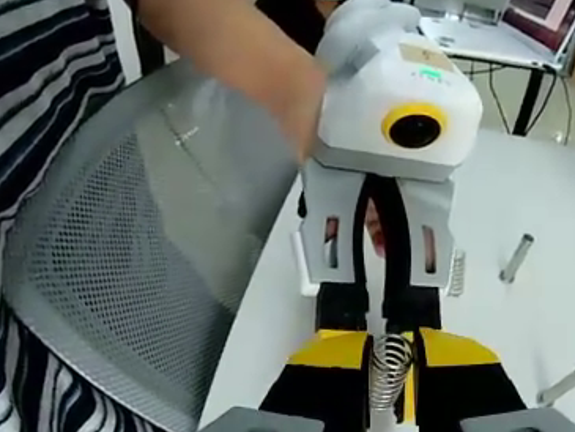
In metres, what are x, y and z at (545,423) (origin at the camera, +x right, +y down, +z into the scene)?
(0.046, 0.043, 0.041)

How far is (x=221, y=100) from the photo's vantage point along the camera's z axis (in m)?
0.367

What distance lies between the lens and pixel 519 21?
1.749ft

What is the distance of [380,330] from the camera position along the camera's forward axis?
253mm

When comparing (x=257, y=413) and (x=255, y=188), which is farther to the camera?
(x=255, y=188)

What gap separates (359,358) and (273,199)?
0.325 metres

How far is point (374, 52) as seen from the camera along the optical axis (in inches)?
4.87

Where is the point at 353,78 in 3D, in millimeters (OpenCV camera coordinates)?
(25, -57, 127)

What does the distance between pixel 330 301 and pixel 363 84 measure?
0.310 feet

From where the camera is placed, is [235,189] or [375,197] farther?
[235,189]

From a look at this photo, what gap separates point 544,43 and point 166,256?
69.9 cm

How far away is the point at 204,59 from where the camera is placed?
22.8 cm

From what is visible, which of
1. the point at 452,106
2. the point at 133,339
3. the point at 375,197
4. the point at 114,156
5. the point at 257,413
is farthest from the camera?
the point at 114,156

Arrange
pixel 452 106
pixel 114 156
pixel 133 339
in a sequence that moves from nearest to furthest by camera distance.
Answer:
1. pixel 452 106
2. pixel 133 339
3. pixel 114 156

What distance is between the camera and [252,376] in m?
0.232

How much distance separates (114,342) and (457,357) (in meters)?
0.199

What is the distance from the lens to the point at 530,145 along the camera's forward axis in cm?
47.5

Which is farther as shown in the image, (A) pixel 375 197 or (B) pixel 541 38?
(B) pixel 541 38

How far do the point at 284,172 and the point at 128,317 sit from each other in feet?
0.919

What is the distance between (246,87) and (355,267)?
14.9 centimetres

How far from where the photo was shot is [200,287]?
292mm

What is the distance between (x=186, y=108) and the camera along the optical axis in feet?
1.056

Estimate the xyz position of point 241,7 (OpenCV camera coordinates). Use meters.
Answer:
(-0.043, -0.148, 0.209)
